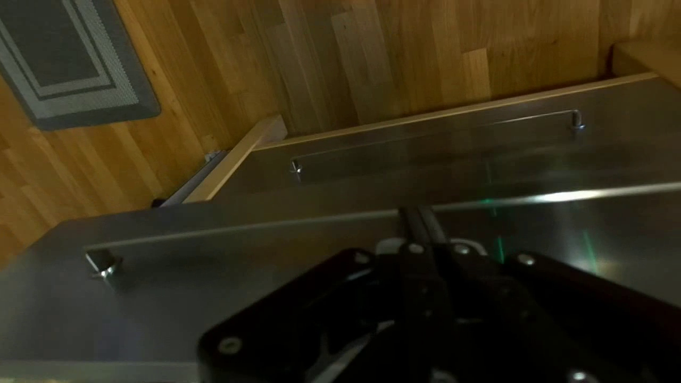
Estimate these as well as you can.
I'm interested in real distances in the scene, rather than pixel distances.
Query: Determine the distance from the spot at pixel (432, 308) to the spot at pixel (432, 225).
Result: Around 6.0 cm
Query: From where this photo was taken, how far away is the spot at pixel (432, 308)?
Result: Around 9.2 cm
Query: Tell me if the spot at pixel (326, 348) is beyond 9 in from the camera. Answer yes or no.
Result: No
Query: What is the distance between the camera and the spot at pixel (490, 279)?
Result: Around 10.4 cm
